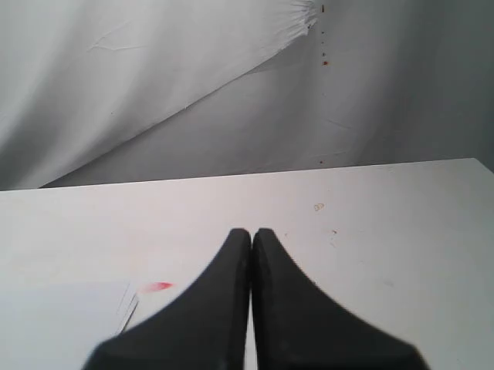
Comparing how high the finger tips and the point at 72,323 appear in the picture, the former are higher.
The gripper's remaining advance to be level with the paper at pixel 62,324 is 8.4 inches.
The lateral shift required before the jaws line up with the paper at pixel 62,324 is 7.3 inches to the left.
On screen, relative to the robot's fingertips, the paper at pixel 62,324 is lower.
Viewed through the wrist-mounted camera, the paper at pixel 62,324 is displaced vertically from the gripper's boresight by 8.3 inches down.
